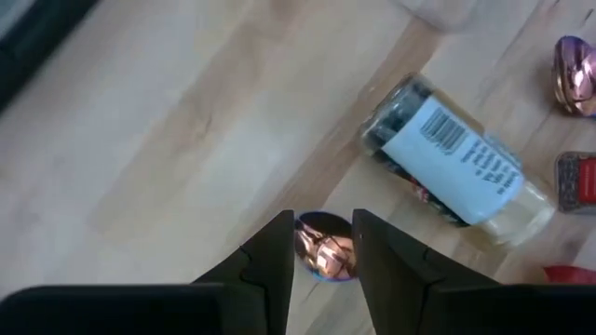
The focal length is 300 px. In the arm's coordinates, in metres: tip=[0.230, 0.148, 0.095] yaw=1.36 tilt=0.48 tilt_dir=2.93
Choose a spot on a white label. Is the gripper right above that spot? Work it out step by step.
White label: pixel (456, 162)
Where the gripper would land: (316, 217)
Error right in the image: about 0.075 m
Error up in the image: about 0.029 m
Image right, in the arm's axes = (cos(yaw), sin(yaw)) = (cos(1.36), sin(1.36)) = (0.209, 0.978)
Image up, in the arm's axes = (-sin(yaw), cos(yaw)) = (-0.978, 0.209)
Move = error right * image right + error up * image up = 0.075 * (0.209, 0.978) + 0.029 * (-0.978, 0.209) = (-0.013, 0.079) m
Goal = tip + move = (0.230, 0.148) + (-0.013, 0.079) = (0.217, 0.227) m
Length of the move = sqrt((-0.013)^2 + 0.079^2) = 0.080 m
Lined up (within 0.02 m)? 0.080 >= 0.02, so no
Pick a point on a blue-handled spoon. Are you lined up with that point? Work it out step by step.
Blue-handled spoon: pixel (321, 253)
Where the gripper would land: (316, 217)
Error right in the image: about 0.003 m
Error up in the image: about -0.023 m
Image right, in the arm's axes = (cos(yaw), sin(yaw)) = (cos(1.36), sin(1.36)) = (0.209, 0.978)
Image up, in the arm's axes = (-sin(yaw), cos(yaw)) = (-0.978, 0.209)
Move = error right * image right + error up * image up = 0.003 * (0.209, 0.978) + (-0.023) * (-0.978, 0.209) = (0.023, -0.002) m
Goal = tip + move = (0.230, 0.148) + (0.023, -0.002) = (0.253, 0.146) m
Length of the move = sqrt(0.023^2 + (-0.002)^2) = 0.023 m
Lined up (within 0.02 m)? 0.023 >= 0.02, so no
